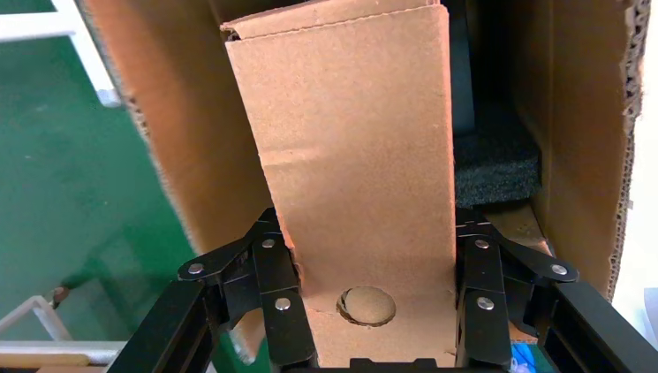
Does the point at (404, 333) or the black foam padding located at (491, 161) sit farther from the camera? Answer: the black foam padding located at (491, 161)
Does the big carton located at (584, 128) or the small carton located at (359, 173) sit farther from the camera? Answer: the big carton
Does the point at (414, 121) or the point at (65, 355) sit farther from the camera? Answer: the point at (65, 355)
